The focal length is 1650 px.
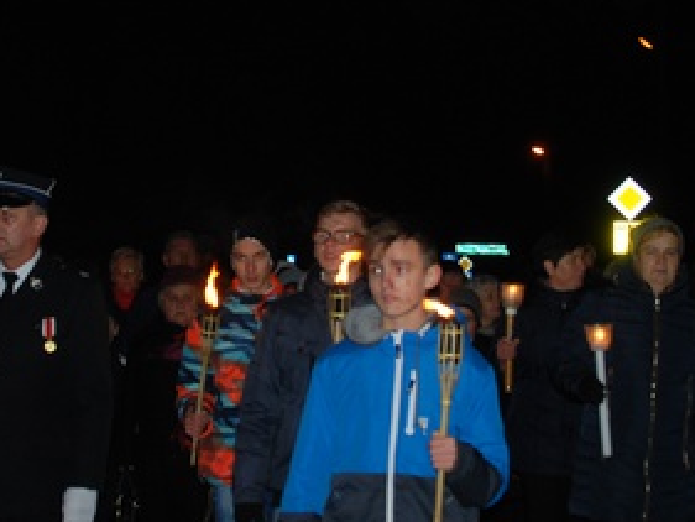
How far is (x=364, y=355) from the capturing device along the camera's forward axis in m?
5.11

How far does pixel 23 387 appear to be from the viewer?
6521 millimetres

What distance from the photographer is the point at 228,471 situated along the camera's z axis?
6831 millimetres

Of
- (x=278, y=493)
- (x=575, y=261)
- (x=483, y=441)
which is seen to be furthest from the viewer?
(x=575, y=261)

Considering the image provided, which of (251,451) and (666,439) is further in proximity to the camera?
(666,439)

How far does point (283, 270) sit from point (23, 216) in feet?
9.64

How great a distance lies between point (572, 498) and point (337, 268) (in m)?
1.80

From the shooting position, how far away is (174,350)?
27.3ft

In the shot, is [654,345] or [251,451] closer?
[251,451]

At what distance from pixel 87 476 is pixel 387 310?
1.94 metres

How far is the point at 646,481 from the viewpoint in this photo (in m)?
7.15

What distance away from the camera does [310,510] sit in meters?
5.11

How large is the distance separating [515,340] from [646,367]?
232cm

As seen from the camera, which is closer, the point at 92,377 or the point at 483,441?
the point at 483,441

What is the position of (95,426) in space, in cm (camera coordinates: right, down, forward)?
(-101, 66, 659)

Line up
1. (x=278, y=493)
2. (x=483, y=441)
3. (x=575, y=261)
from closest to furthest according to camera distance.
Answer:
(x=483, y=441), (x=278, y=493), (x=575, y=261)

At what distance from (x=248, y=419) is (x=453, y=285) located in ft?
17.7

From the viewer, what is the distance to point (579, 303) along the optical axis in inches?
299

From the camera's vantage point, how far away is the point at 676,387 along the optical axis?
7.29 meters

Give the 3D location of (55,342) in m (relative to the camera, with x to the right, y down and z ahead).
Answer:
(-1.17, 0.33, 6.59)

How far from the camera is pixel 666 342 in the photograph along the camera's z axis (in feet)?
24.0

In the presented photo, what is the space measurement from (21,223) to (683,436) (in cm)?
300

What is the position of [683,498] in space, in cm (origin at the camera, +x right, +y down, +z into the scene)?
(147, 103, 722)
